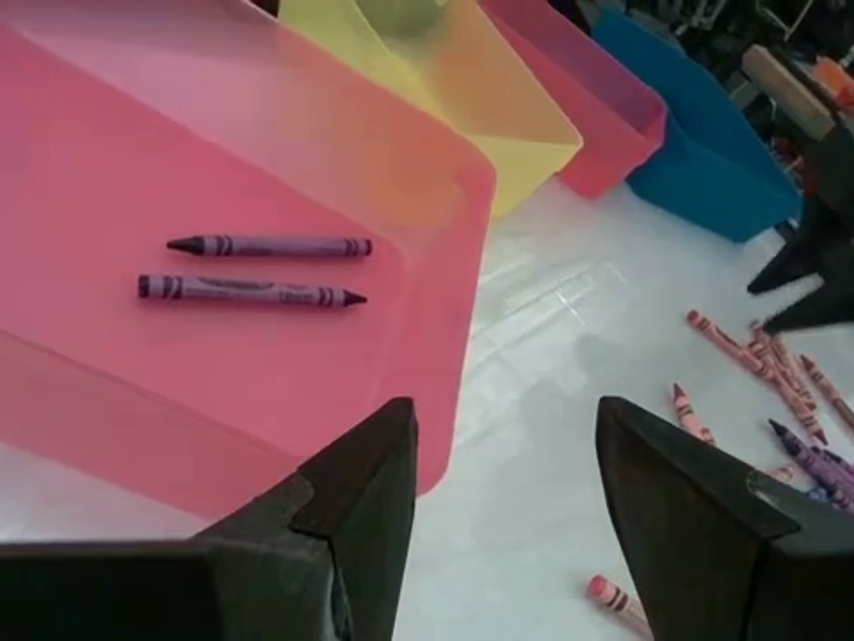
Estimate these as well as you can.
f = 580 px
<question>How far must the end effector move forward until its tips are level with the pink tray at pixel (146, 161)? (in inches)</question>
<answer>6.7 in.</answer>
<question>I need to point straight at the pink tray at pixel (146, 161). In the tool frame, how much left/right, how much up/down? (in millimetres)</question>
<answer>Left 149 mm, up 37 mm.</answer>
